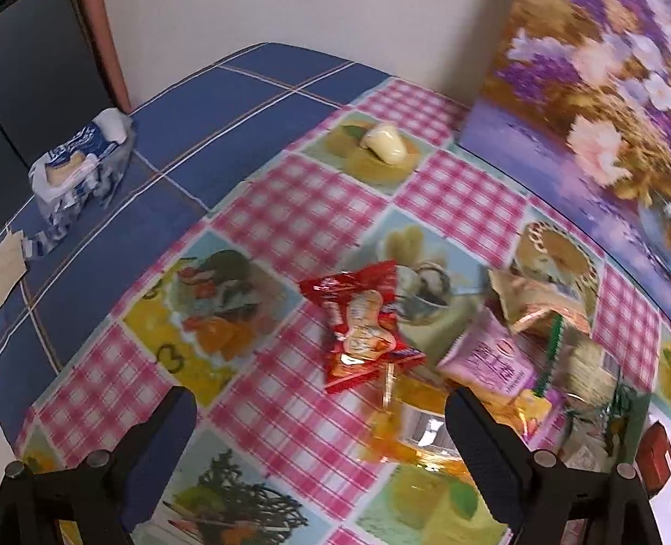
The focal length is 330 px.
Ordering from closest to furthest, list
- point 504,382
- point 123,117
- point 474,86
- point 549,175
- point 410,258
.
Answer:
point 504,382, point 410,258, point 549,175, point 123,117, point 474,86

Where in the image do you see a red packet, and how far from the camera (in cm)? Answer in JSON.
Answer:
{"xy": [363, 328], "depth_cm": 20.5}

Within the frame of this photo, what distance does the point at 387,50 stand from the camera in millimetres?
436

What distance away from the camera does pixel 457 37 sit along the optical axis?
0.358 meters

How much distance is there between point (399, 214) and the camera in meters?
0.306

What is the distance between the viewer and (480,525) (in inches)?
6.76

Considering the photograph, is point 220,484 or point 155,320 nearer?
point 220,484

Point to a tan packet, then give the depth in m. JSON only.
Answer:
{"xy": [535, 302], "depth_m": 0.220}

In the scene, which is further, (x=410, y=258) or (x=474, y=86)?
(x=474, y=86)

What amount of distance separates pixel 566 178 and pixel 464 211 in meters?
0.145

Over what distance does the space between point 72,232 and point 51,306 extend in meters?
0.094

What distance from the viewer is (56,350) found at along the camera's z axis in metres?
0.219

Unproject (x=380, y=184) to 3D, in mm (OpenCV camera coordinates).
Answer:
(46, -90, 325)

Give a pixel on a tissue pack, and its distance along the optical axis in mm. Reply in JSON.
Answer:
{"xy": [79, 173], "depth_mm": 292}

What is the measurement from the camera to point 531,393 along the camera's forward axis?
0.624 ft

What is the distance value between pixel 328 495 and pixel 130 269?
0.842 ft

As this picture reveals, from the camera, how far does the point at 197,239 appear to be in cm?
28.4

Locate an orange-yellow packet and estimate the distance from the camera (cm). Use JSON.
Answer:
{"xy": [406, 430], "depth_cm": 17.0}

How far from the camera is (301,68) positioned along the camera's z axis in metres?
0.461

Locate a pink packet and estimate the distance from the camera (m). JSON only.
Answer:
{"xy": [492, 361], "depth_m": 0.205}

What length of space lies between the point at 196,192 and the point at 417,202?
0.738ft

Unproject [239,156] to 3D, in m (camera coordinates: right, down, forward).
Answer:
(-0.105, -0.131, 0.343)
